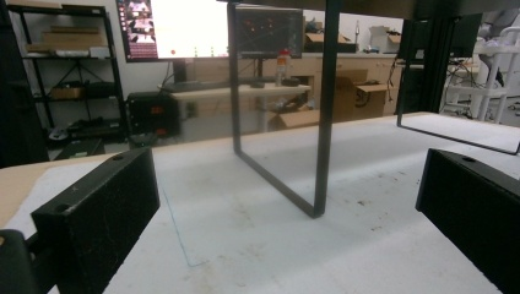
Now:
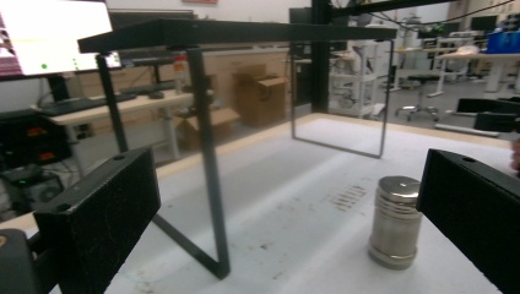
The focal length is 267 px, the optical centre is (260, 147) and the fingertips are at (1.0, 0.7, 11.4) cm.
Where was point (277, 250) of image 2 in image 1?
[377, 208]
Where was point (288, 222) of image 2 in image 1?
[390, 189]
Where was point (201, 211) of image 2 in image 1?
[297, 165]
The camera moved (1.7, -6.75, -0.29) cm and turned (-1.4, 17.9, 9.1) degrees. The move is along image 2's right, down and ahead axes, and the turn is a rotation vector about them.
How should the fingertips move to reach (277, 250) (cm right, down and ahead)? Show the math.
Same point in image 1: (377, 208)
Lens distortion: small
With the camera's turn undone = (377, 208) rotated by (1.4, -17.9, -9.1) degrees = (294, 185)
Parallax in y = 185 − 250 = -65 px
Pixels from centre = 185 − 147 = 38 px
Depth = (focal length × move down − pixels from centre × move ahead) ÷ parallax = (267 × (-6.75) − 38 × (-0.29)) ÷ (-65) = (-1802.25 − (-11.02)) ÷ (-65) = -1791.23 ÷ (-65) = 27.6 cm
Right of the camera = (x − centre x) × depth ÷ focal length = (277 − 260) × 27.6 ÷ 267 = 1.8 cm
Down from the camera = (y − centre y) × depth ÷ focal length = (250 − 147) × 27.6 ÷ 267 = 10.6 cm
Offset = (right, down, depth) − fingertips = (1.8, 10.6, 27.6) − (1.0, 0.7, 11.4) = (0.8, 9.9, 16.2) cm
Would closing now pinch that exact spot? no
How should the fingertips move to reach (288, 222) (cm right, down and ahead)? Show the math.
Same point in image 1: (390, 189)
Lens distortion: small
With the camera's turn undone = (390, 189) rotated by (1.4, -17.9, -9.1) degrees = (302, 166)
Parallax in y = 166 − 222 = -56 px
Pixels from centre = 166 − 147 = 19 px
Depth = (focal length × move down − pixels from centre × move ahead) ÷ parallax = (267 × (-6.75) − 19 × (-0.29)) ÷ (-56) = (-1802.25 − (-5.51)) ÷ (-56) = -1796.74 ÷ (-56) = 32.1 cm
Right of the camera = (x − centre x) × depth ÷ focal length = (288 − 260) × 32.1 ÷ 267 = 3.4 cm
Down from the camera = (y − centre y) × depth ÷ focal length = (222 − 147) × 32.1 ÷ 267 = 9.0 cm
Offset = (right, down, depth) − fingertips = (3.4, 9.0, 32.1) − (1.0, 0.7, 11.4) = (2.4, 8.3, 20.7) cm
Would closing now pinch that exact spot? no
